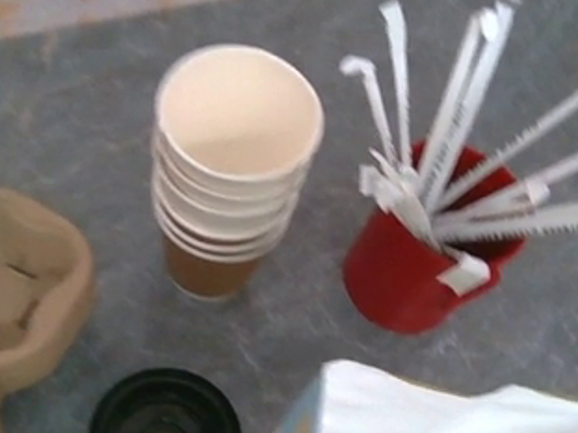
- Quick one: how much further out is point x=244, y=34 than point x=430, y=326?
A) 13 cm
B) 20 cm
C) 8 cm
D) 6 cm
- A
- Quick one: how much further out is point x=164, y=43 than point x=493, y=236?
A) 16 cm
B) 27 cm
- A
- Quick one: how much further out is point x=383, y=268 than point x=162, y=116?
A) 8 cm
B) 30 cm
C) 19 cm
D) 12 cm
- D
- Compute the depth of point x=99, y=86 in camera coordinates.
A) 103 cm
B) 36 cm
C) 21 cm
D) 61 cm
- D
